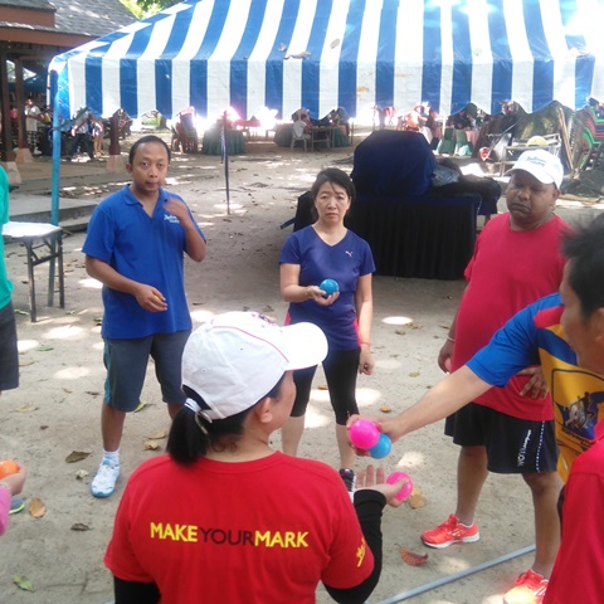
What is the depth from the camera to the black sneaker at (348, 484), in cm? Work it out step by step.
Edges: (339, 469), (352, 497)
Real size across the view ≈ 15.5 cm
Apparent size = √((352 − 339)² + (497 − 469)²) = 31 px
Focal length ≈ 700 px
Distance from the camera = focal length × real size ÷ apparent size = 700 × 15.5 ÷ 31 = 350.0 cm
